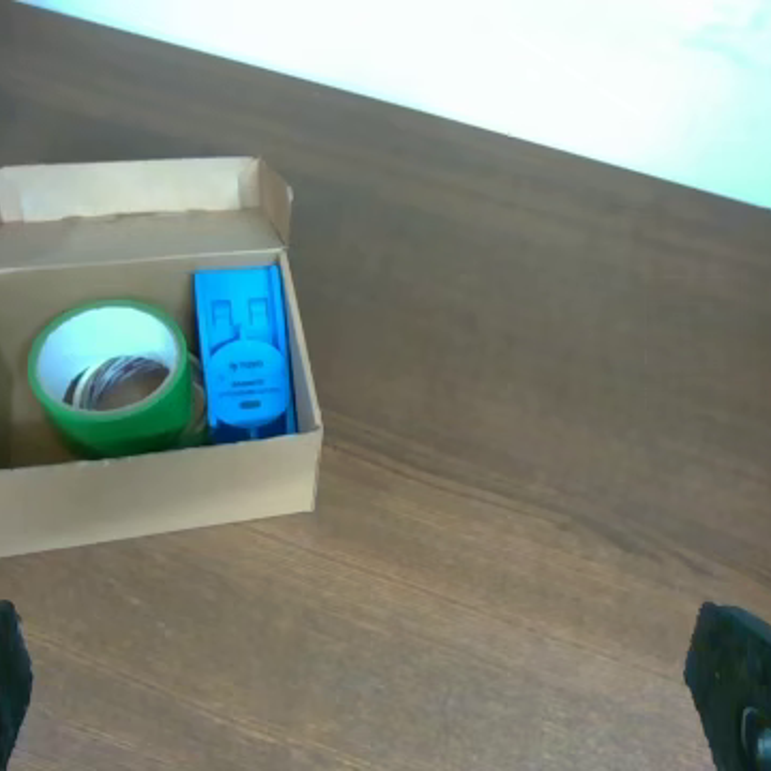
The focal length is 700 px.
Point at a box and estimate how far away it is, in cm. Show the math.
Pixel: (67, 236)
Edge pixels: (85, 166), (135, 535)
Apparent span = sqrt((135 - 85)^2 + (535 - 166)^2) = 372 px
Real span ≈ 24.5 cm
Distance = focal length * real span / apparent span = 700 * 24.5 / 372 = 46.1 cm
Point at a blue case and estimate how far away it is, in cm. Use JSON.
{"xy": [238, 292], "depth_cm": 43.4}
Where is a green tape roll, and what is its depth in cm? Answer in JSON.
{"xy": [110, 339], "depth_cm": 45.0}
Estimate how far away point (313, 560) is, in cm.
42.7
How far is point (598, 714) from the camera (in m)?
0.39
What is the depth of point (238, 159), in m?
0.51
